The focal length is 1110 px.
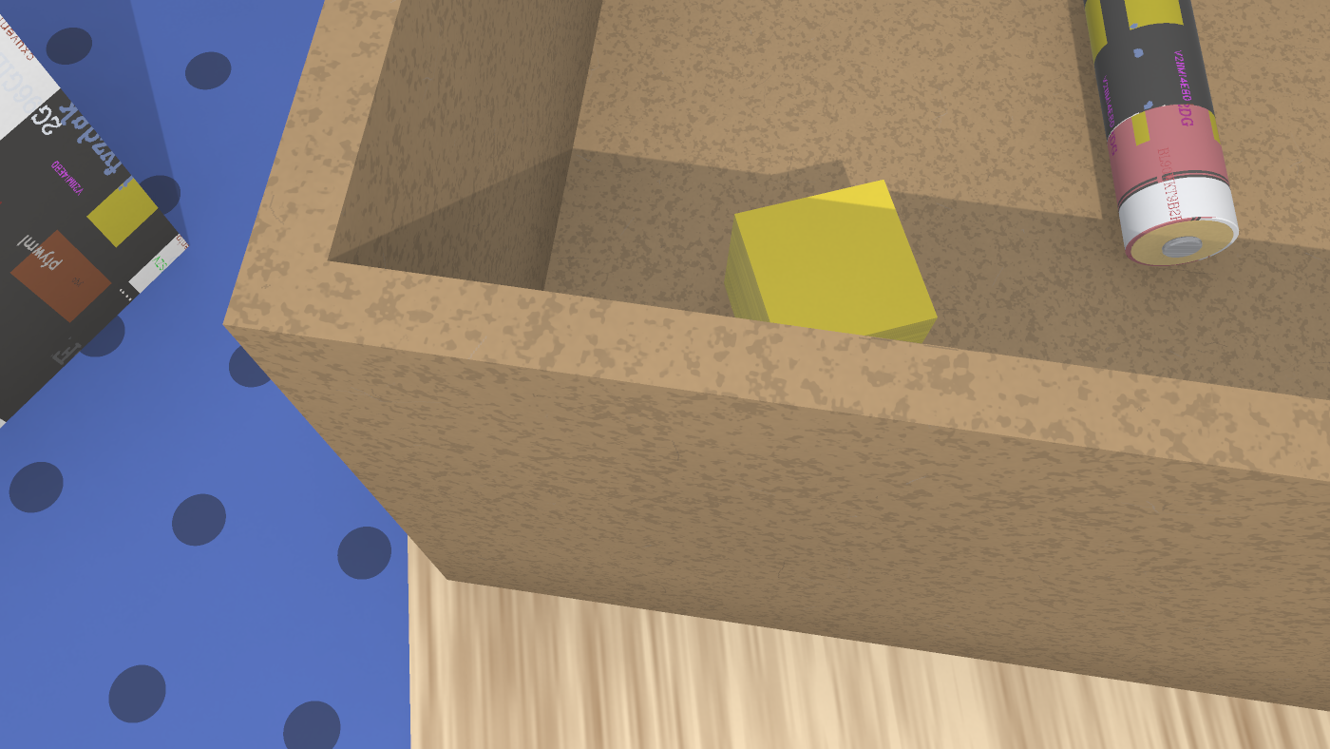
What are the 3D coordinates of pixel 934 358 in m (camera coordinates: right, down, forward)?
(0.024, -0.001, 0.098)

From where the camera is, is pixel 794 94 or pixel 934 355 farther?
pixel 794 94

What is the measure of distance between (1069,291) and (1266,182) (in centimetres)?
5.3

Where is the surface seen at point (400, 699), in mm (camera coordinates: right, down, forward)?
(-48, 59, 203)

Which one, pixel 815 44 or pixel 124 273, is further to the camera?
pixel 815 44

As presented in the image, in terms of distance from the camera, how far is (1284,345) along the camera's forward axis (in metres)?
0.227

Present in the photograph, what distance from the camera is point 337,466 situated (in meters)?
0.218

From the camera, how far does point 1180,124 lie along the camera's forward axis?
0.726 ft

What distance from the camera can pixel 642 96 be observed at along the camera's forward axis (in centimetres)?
24.6

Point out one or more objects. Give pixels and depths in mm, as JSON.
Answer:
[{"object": "battery", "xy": [1160, 131], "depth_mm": 222}]

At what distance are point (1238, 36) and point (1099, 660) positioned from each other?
15.3 centimetres

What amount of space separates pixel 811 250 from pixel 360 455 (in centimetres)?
9.7

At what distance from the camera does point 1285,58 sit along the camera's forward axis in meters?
0.253

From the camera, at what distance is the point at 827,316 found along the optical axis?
196 millimetres

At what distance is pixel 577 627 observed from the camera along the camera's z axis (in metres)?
0.207

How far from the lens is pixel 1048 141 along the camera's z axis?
244mm

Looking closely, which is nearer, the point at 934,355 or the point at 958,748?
the point at 934,355

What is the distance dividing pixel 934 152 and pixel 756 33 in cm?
4.9
